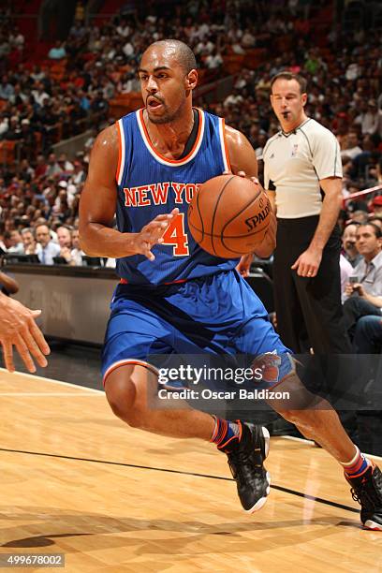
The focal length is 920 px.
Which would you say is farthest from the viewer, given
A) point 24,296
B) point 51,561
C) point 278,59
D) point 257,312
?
point 278,59

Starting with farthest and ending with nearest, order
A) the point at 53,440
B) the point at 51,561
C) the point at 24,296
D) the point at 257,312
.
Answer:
the point at 24,296
the point at 53,440
the point at 257,312
the point at 51,561

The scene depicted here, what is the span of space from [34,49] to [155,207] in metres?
23.1

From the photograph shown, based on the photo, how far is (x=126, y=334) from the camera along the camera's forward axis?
335 centimetres

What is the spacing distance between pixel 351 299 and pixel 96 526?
3.53m

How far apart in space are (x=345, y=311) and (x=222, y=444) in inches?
128

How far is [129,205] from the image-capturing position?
140 inches

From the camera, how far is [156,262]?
352 centimetres

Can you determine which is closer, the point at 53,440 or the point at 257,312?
the point at 257,312

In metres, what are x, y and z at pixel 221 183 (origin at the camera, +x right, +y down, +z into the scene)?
(0.11, -0.37, 3.34)

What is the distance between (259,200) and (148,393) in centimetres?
80

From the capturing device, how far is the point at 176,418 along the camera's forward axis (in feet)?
10.8

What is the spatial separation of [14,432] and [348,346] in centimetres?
196

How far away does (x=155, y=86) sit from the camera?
3.47 metres

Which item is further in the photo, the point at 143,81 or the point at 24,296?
the point at 24,296

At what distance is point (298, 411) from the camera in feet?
11.2

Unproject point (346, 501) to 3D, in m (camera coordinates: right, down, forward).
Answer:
(0.67, 0.92, 3.96)

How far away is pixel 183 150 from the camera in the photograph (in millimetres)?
3604

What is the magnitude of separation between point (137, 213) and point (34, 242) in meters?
8.17

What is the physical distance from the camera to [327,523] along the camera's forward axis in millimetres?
3602

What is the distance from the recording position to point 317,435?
348cm

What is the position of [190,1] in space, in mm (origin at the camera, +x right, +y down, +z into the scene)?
(-12, -7009, 22625)
